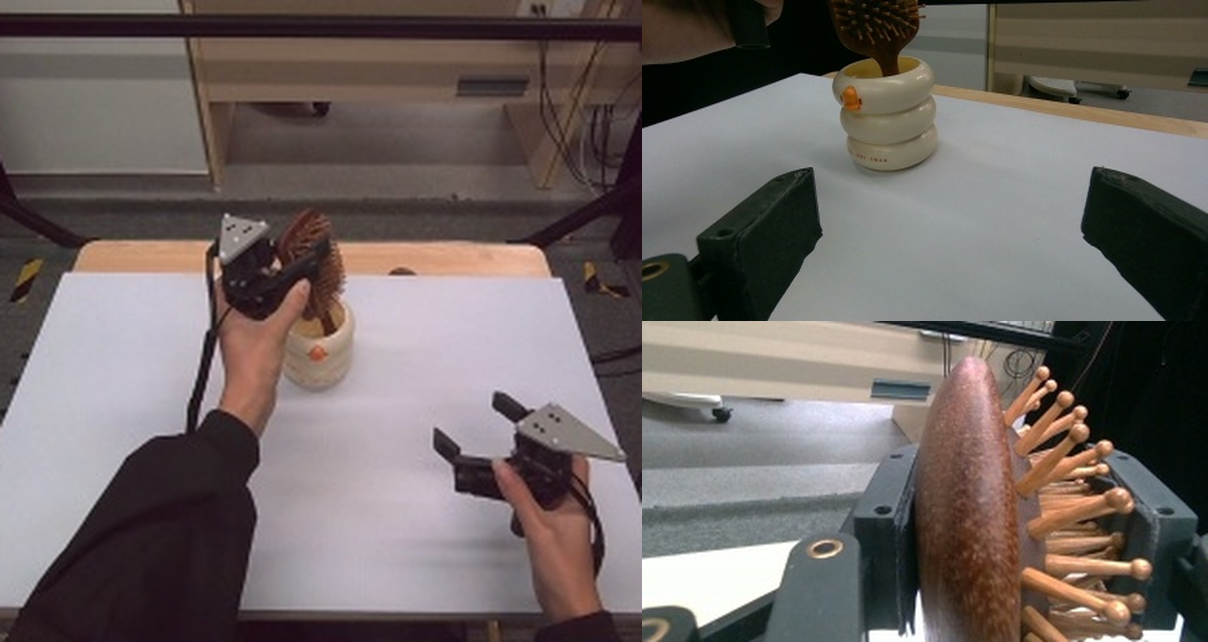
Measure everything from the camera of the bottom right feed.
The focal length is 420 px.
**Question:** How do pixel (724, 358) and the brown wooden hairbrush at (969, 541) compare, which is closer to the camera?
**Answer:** brown wooden hairbrush at (969, 541)

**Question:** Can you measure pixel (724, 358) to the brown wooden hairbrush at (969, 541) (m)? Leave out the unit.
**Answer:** 1.30

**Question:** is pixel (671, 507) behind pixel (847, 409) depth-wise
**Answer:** no

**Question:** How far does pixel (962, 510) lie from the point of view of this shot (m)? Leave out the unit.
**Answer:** 0.07

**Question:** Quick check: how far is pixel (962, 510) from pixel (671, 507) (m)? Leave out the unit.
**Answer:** 1.42

